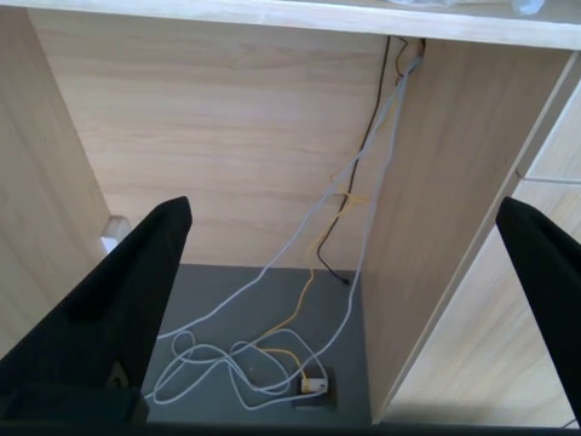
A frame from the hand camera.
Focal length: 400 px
Estimate the true distance between the surface at (369,104) and the surface at (305,195). Measure in inches. 11.3
Check whether the distance from the camera to the surface at (473,244) exceeds 10 in. yes
Next, the distance between the surface at (473,244) and the surface at (216,72). Measure in inches. 23.2
Not the pixel distance, the real one: how far is the surface at (84,32) from the surface at (153,247) in inches? 32.8
Which is the more distant of the surface at (369,104) and the surface at (153,247)? surface at (369,104)
